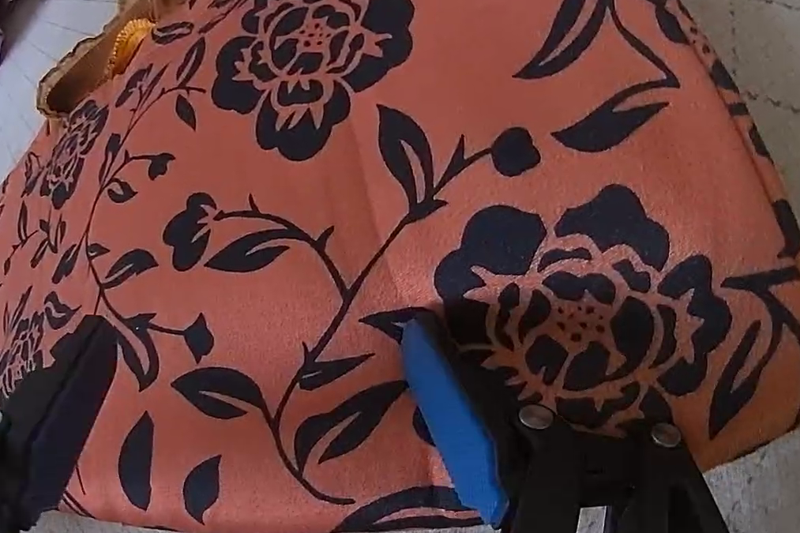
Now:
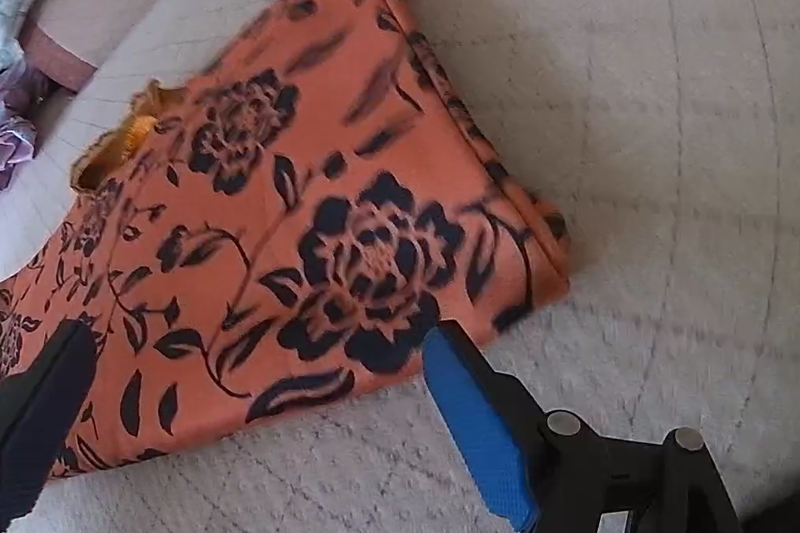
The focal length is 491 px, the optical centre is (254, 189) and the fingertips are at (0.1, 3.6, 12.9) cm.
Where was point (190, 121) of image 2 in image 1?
[212, 30]
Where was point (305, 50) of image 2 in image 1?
out of view
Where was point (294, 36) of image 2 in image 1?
out of view
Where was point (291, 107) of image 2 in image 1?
[400, 30]
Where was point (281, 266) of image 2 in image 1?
[406, 303]
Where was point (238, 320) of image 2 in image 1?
[330, 377]
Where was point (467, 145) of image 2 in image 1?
[751, 163]
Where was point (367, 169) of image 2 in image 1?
[582, 173]
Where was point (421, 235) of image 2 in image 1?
[667, 303]
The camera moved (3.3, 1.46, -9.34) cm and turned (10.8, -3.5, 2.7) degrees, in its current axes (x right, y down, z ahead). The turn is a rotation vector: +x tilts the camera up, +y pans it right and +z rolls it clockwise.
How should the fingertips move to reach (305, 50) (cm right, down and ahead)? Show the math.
In image 1: out of view, so can't triangulate
Depth ≈ 24.6 cm
Right of the camera ≈ 2.6 cm
Down from the camera ≈ -7.2 cm
From the fingertips = (right, down, depth) − fingertips = (2.6, -7.2, 24.6) − (0.1, 3.6, 12.9) = (2.5, -10.8, 11.7) cm
Between the fingers? no
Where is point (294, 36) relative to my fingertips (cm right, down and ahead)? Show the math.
In image 1: out of view, so can't triangulate
Depth ≈ 26.2 cm
Right of the camera ≈ 2.3 cm
Down from the camera ≈ -8.5 cm
From the fingertips = (right, down, depth) − fingertips = (2.3, -8.5, 26.2) − (0.1, 3.6, 12.9) = (2.2, -12.1, 13.3) cm
Between the fingers? no
